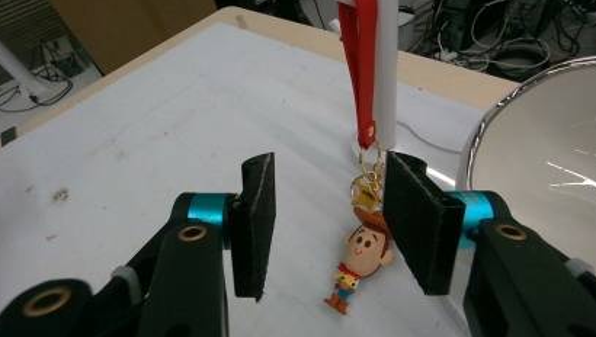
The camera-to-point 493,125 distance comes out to 17.2 cm.
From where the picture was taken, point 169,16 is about 156.6 cm away.
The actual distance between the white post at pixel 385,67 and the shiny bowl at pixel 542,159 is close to 11.2 cm.
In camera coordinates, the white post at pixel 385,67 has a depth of 21.1 cm.
